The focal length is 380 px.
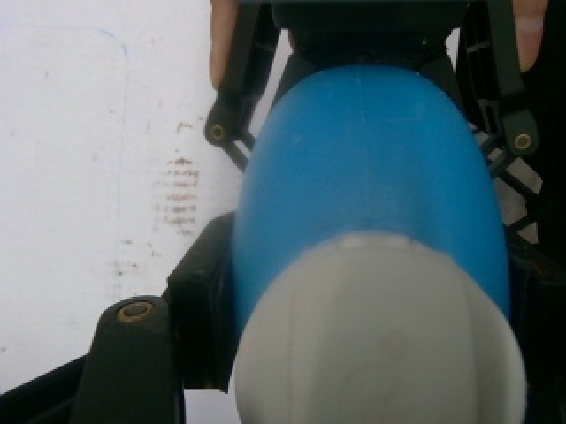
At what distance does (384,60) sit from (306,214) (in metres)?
0.073

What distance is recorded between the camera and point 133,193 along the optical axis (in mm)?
376

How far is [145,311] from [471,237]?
0.195ft

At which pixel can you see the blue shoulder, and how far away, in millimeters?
(372, 166), 63 millimeters

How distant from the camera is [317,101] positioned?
7.1cm

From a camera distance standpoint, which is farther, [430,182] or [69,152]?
[69,152]

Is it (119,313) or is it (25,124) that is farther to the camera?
(25,124)

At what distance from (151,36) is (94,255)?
8.51 inches

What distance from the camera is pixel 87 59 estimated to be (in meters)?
0.377

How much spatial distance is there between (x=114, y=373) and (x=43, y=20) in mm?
435

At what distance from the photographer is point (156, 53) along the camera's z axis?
36.6 centimetres

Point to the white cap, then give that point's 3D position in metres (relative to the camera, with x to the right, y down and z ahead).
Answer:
[381,340], at (0.014, 0.018, 0.052)

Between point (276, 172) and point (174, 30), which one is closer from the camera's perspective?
point (276, 172)

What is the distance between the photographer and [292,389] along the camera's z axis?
0.174 ft

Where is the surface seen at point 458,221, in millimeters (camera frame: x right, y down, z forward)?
(29, 2, 61)

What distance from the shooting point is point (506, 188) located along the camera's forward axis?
0.838 metres

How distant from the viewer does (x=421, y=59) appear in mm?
110

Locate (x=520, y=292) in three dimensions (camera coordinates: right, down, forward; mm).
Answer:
(46, 16, 70)

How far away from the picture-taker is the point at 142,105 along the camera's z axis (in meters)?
0.371
